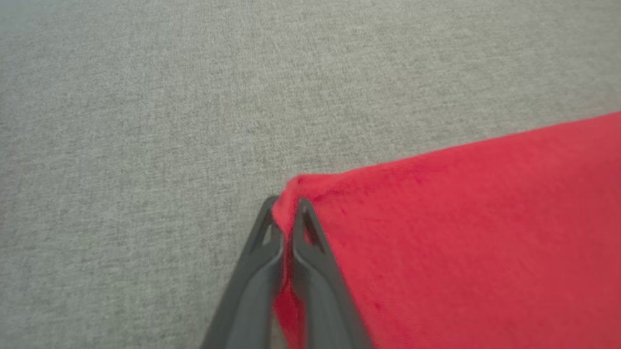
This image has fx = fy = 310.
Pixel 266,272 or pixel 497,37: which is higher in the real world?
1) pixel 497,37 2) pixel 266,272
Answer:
2) pixel 266,272
